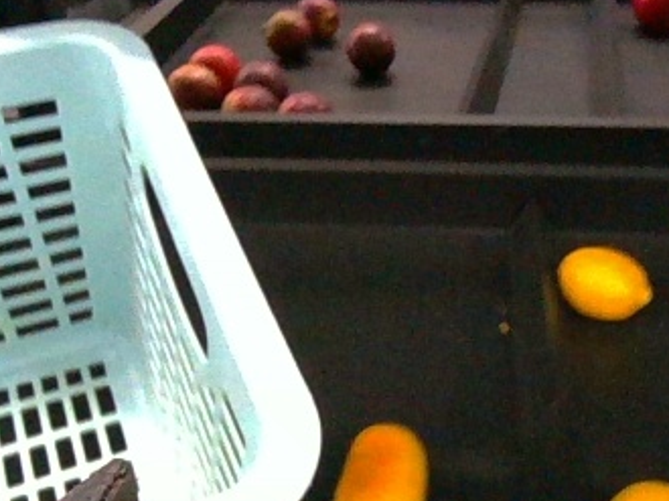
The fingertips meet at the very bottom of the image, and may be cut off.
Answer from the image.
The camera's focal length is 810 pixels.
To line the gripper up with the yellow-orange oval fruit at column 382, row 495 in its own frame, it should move 0.02 metres to the left and 0.29 metres down.
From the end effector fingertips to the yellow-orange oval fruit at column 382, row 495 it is 0.43 metres.
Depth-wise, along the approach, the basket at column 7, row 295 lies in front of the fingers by 0.34 metres.
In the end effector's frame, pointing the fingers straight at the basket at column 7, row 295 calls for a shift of 0.24 metres to the left and 0.16 metres down.
